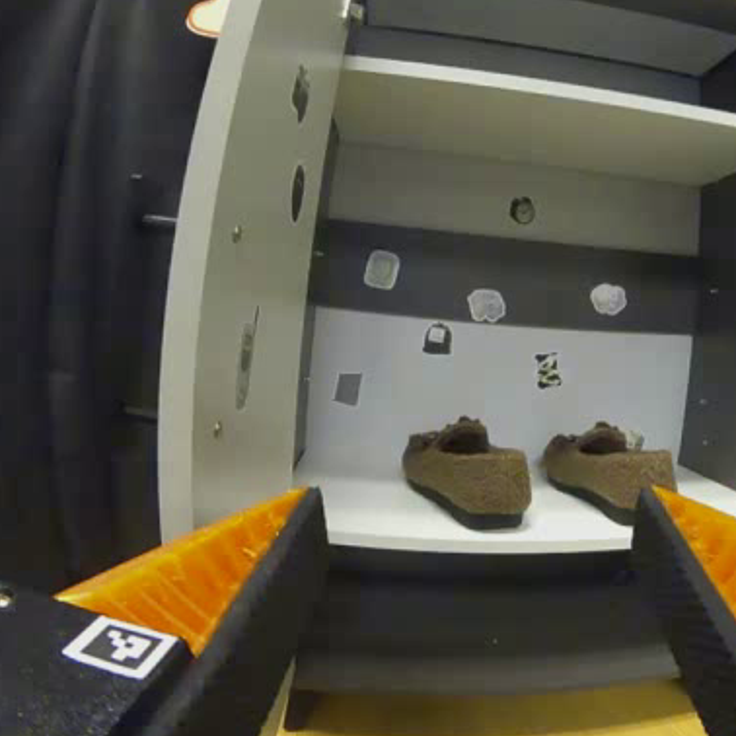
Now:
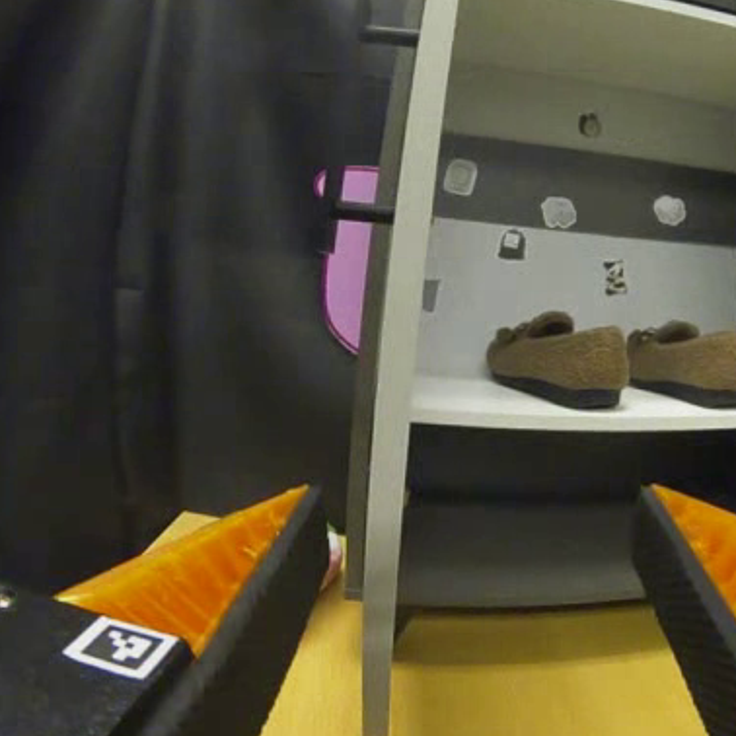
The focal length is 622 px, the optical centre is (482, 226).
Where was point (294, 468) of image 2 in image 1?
hidden
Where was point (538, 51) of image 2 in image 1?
[458, 135]
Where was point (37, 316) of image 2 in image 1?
out of view
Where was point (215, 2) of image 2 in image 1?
[140, 75]
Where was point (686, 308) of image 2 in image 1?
[625, 402]
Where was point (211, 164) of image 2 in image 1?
[137, 247]
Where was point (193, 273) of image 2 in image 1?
[124, 356]
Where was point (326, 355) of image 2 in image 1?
hidden
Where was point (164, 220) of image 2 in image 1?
[93, 303]
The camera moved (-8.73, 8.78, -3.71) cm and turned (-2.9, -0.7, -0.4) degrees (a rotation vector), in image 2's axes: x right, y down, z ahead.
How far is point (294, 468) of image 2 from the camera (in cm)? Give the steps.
Same point in image 1: hidden, so can't triangulate
Depth ≈ 80.2 cm
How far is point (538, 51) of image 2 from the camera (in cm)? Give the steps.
Same point in image 1: (458, 135)
Lens distortion: too large to triangulate
Depth ≈ 73.1 cm
